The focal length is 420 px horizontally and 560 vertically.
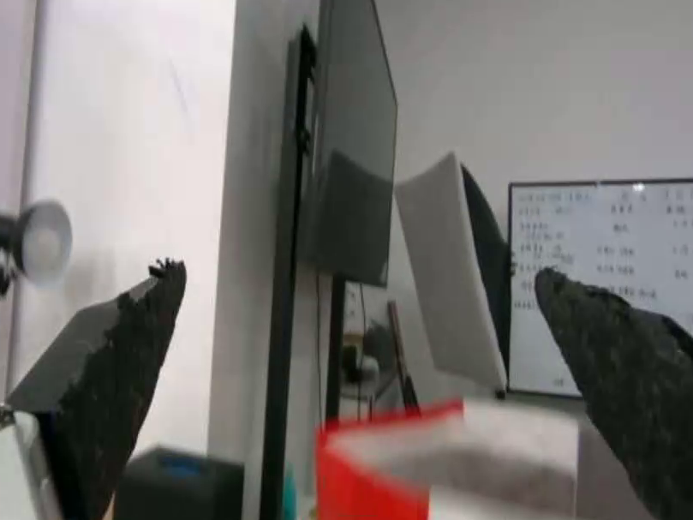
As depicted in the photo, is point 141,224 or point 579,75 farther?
point 579,75

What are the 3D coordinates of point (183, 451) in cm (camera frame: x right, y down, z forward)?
(-33.1, 29.1, 82.6)

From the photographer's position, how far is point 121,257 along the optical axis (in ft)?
2.918

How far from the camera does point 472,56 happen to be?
8.950 ft

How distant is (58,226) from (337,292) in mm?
814

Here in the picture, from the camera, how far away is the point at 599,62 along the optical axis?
256.6cm

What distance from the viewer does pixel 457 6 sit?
109.10 inches

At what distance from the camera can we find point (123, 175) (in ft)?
2.936

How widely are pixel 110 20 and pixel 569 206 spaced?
2475 millimetres

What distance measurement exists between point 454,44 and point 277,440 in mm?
2426

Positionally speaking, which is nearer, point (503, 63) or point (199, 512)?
point (199, 512)

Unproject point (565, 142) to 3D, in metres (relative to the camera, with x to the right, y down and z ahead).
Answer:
(1.298, -0.522, 2.579)

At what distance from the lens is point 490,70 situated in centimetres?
269.8

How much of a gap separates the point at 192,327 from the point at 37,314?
42.3 cm

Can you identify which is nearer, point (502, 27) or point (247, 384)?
point (247, 384)

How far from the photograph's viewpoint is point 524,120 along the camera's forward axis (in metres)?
2.635

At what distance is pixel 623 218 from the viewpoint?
2.494 m
